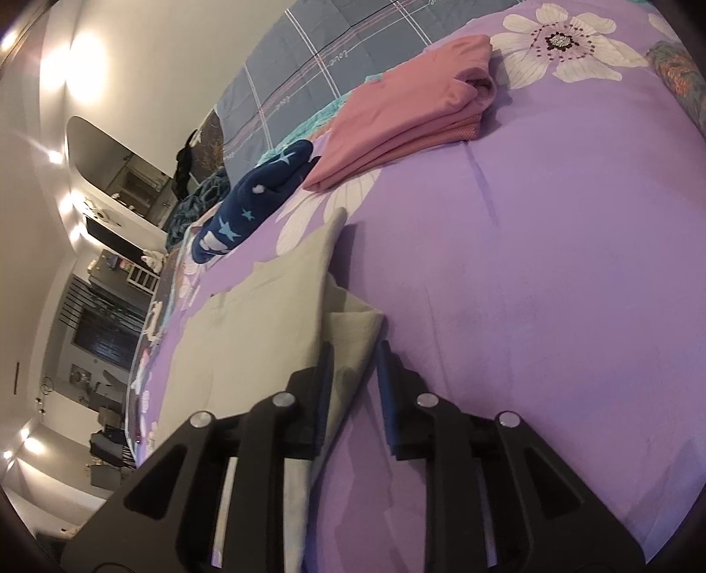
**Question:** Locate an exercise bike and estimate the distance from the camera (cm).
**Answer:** I can't see the exercise bike here.

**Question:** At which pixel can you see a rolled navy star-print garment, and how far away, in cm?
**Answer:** column 252, row 207, 42.4 centimetres

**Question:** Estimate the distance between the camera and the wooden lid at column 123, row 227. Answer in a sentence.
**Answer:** I'd need a view that shows the wooden lid, and this one doesn't.

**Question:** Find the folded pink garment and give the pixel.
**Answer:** column 411, row 119

